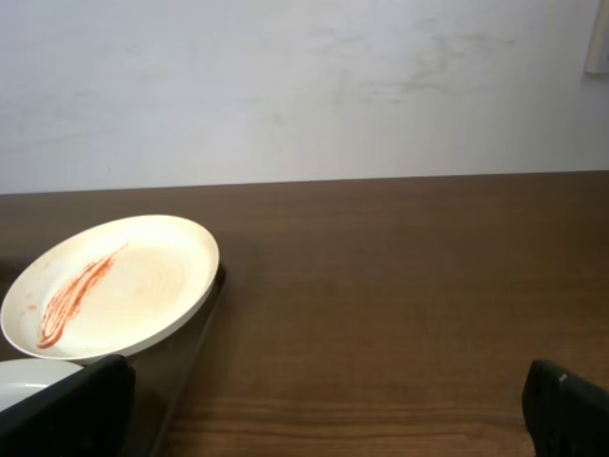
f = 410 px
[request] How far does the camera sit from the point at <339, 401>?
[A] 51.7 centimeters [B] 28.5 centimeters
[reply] B
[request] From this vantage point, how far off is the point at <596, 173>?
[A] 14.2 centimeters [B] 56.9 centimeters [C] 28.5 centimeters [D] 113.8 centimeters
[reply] B
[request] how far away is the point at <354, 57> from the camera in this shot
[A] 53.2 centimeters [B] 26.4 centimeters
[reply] A
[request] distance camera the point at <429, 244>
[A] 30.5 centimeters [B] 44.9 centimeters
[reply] B
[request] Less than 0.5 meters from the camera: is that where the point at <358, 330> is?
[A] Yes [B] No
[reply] A
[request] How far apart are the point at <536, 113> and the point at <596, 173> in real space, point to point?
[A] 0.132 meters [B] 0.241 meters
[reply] A
